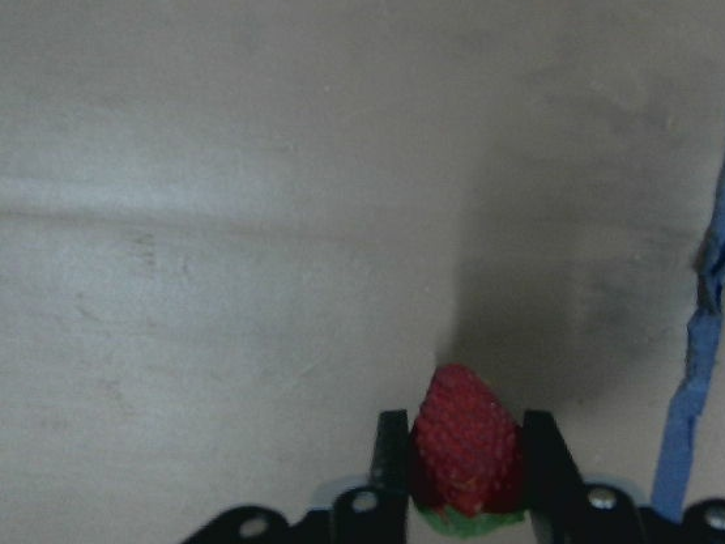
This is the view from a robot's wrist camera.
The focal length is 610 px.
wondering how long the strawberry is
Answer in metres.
0.037 m
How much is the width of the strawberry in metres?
0.026 m
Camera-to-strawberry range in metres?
0.137 m
